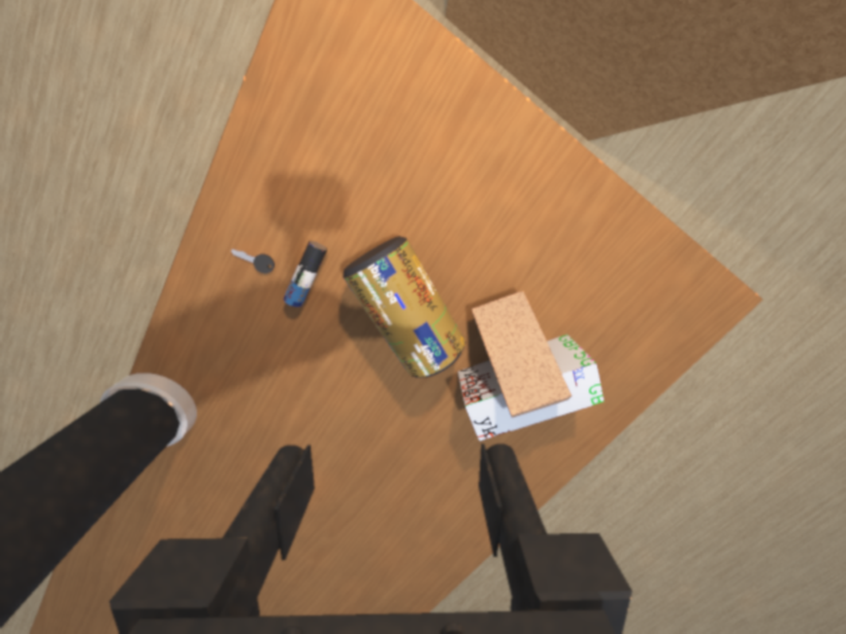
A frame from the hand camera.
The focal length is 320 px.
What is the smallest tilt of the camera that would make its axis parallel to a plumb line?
23 deg
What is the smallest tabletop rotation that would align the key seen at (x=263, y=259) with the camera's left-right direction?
9 deg
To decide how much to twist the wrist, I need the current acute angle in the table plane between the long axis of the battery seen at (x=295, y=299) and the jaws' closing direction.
61 deg
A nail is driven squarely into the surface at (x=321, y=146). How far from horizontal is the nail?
90 deg
